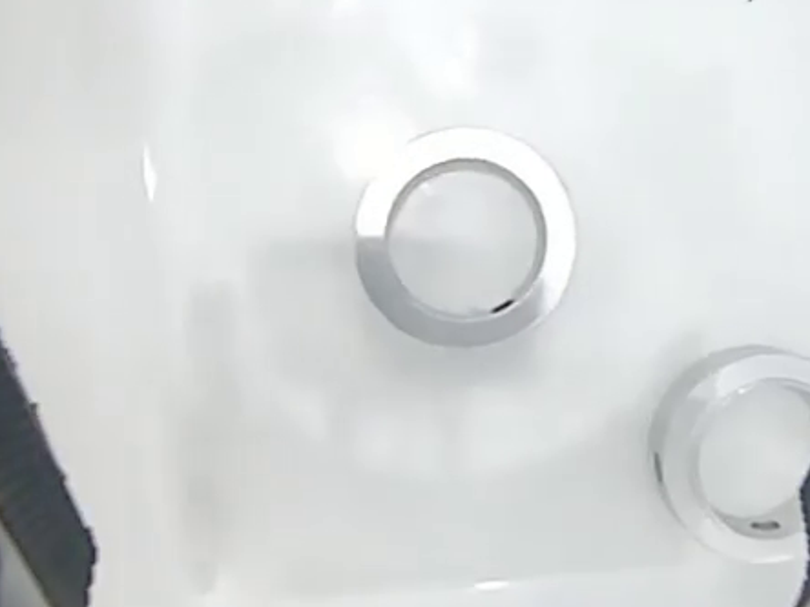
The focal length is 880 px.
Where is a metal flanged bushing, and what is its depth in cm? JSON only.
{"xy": [529, 228], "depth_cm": 20.8}
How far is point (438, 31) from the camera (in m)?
0.20
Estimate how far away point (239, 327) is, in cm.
21.0
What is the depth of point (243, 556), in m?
0.21
